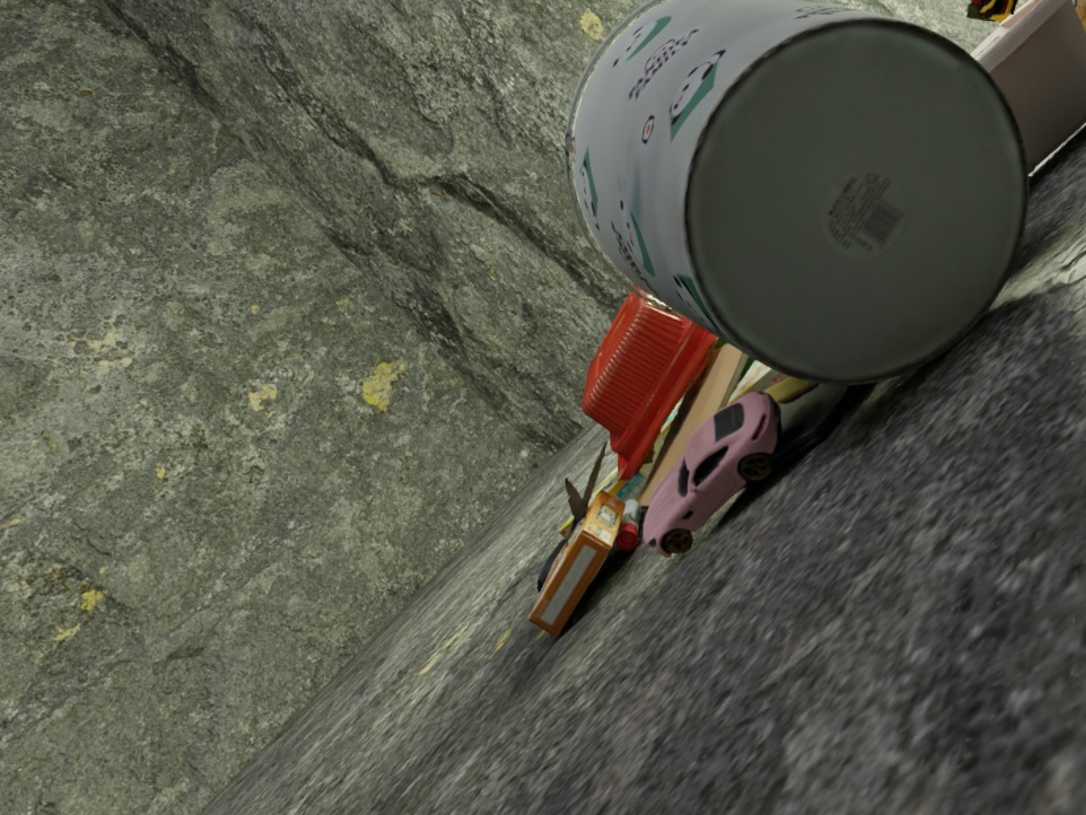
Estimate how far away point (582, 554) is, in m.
0.877
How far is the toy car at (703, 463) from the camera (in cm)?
71.9
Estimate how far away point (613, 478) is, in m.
1.130
